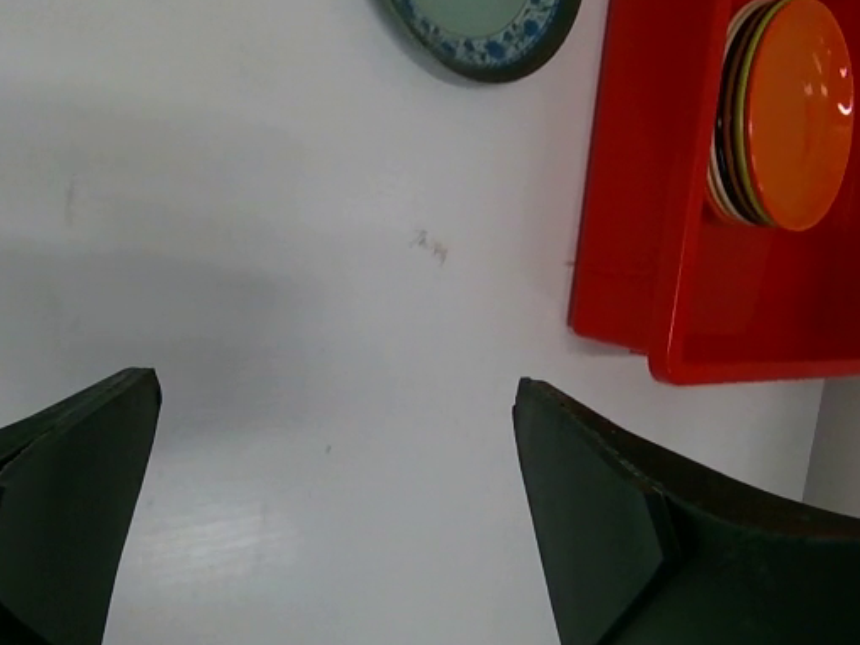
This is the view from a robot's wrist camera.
### How far does the arm still need to advance before the fingertips are even with the orange plate at column 800, row 98?
Looks like 11.9 inches.

### I need to center on the orange plate at column 800, row 98. Shift left or right?
Right, no doubt.

